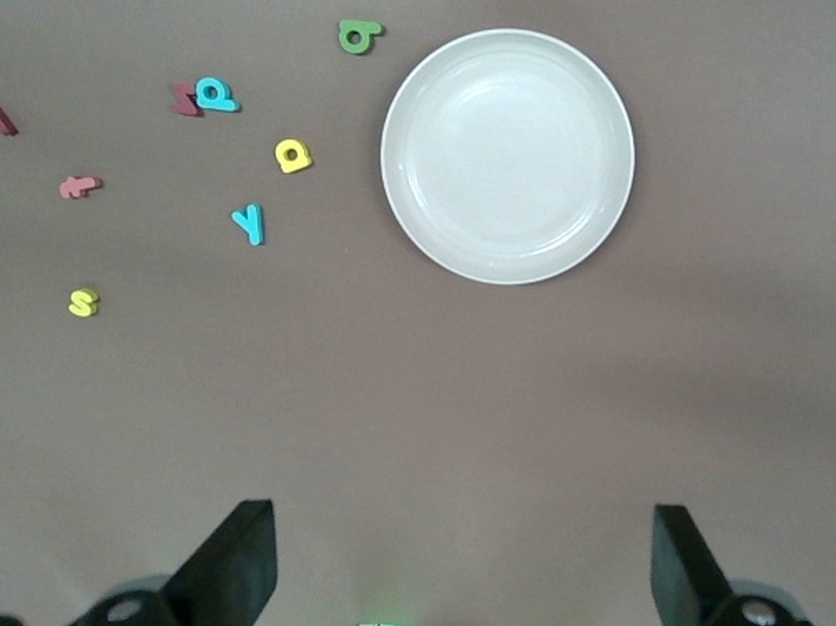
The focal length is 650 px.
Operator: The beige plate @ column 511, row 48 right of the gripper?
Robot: yes
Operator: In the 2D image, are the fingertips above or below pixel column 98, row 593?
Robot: The fingertips appear above pixel column 98, row 593 in the 2D image.
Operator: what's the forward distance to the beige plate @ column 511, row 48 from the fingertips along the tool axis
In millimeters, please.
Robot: The forward distance from the fingertips along the tool axis to the beige plate @ column 511, row 48 is 350 millimeters.
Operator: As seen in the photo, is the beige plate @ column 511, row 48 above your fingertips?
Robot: Yes.
